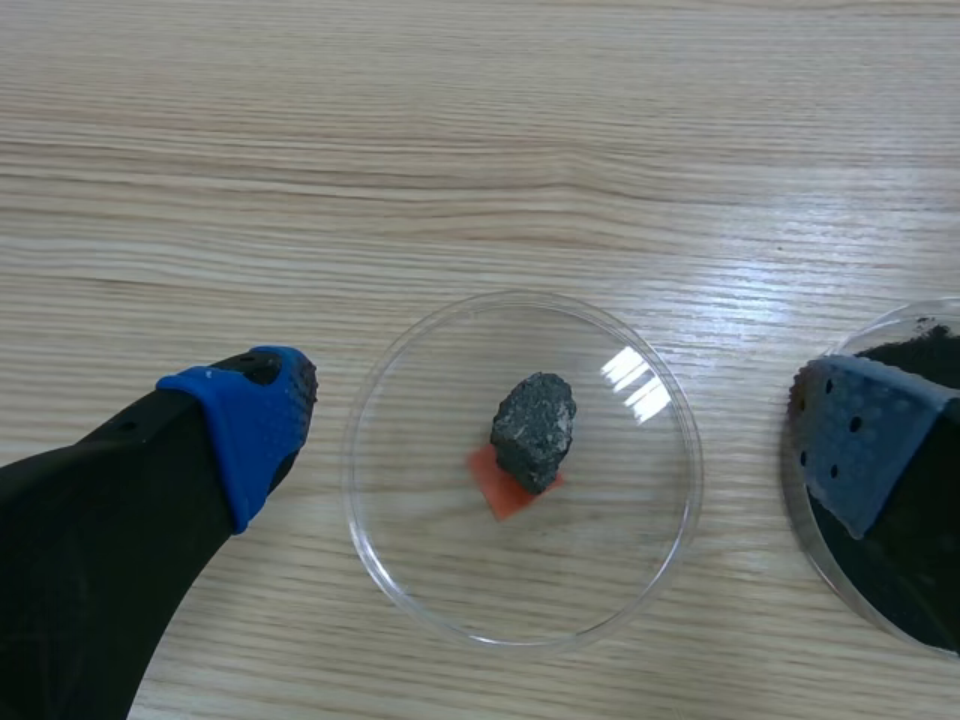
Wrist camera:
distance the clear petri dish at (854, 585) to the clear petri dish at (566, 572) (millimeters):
72
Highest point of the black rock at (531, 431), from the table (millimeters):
19
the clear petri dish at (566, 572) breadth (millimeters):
99
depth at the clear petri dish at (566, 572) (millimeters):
156
